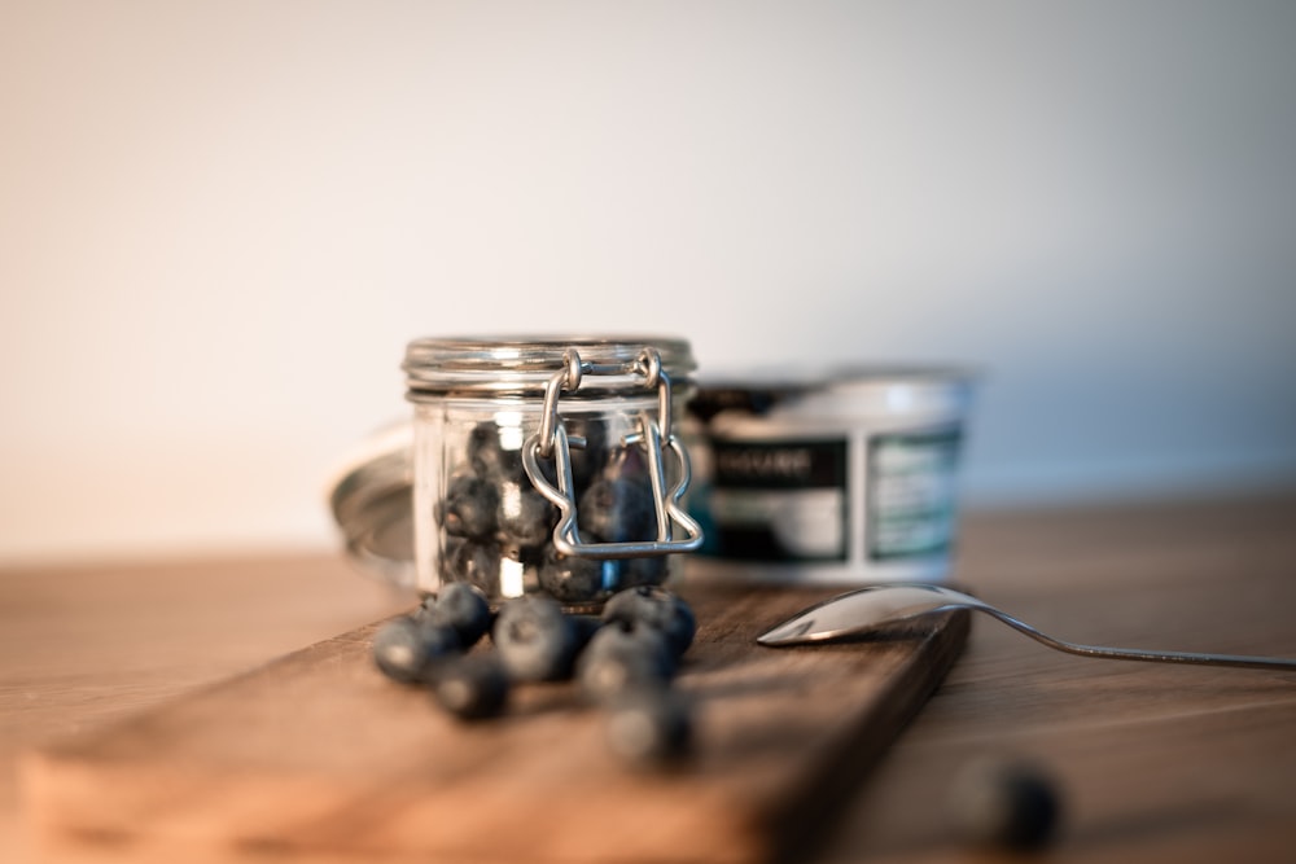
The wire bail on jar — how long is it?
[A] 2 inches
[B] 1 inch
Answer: [A]
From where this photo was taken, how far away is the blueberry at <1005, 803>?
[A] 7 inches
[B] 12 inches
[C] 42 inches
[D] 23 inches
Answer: [B]
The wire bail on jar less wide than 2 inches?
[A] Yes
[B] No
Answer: [A]
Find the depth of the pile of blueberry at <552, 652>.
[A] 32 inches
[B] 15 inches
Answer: [B]
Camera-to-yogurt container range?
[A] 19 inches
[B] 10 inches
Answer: [A]
